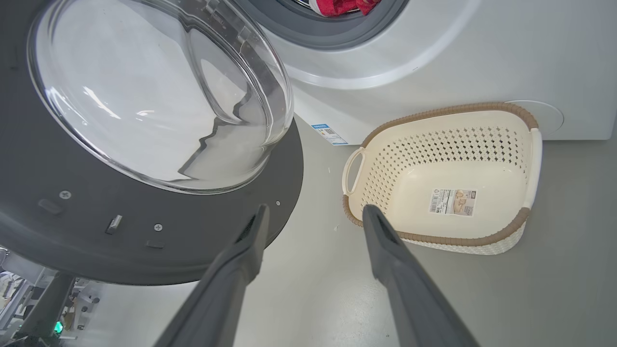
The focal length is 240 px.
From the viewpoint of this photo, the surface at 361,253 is 57 centimeters away.
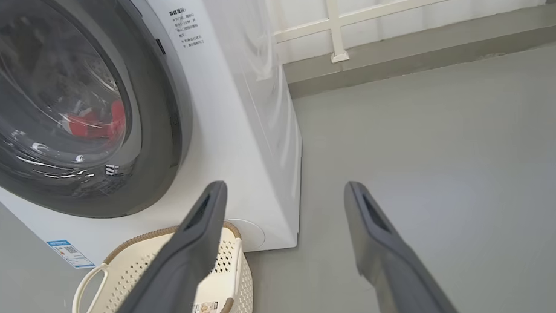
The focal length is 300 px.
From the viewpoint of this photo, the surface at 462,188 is 66 centimeters away.
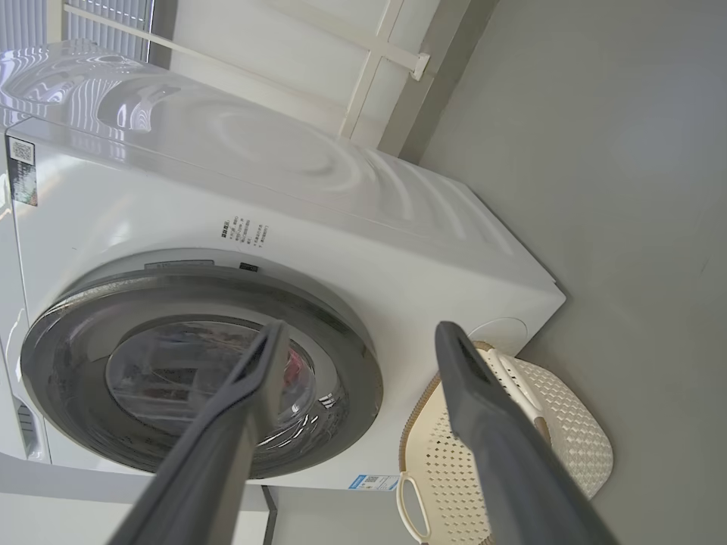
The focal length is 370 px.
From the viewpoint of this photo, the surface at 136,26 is 108 centimeters away.
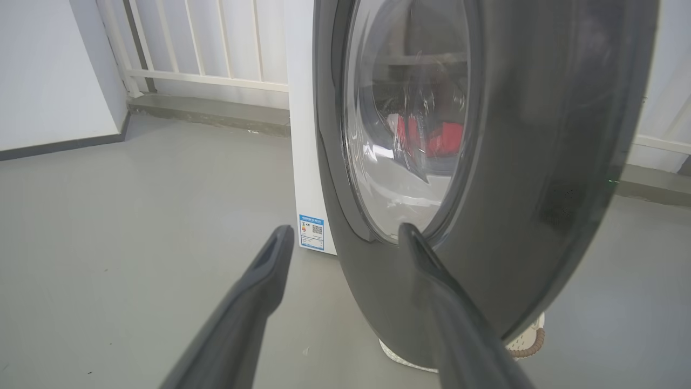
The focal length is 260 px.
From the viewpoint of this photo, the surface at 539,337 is 42 centimeters away.
